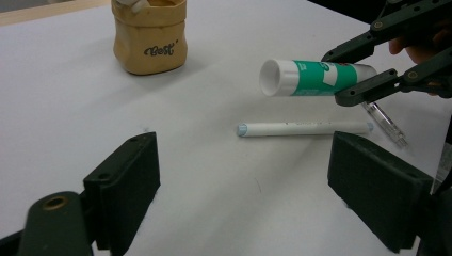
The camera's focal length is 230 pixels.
[request] Any idea how wide the glue stick is? Give it in cm.
[reply] 2.2
[request] Which is nearer to the camera, would you say: the glue stick or the tan cup?
[reply] glue stick
[request] Could you estimate how far the white pen is from the camera? Give it in cm.
[reply] 22.7
